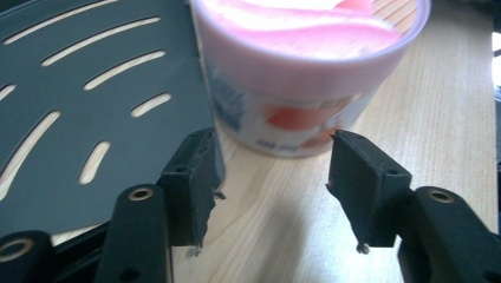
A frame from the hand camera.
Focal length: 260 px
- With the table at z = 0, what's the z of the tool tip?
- about 2.6 centimeters
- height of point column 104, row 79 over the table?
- about 0.0 centimeters
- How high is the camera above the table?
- about 12.7 centimeters
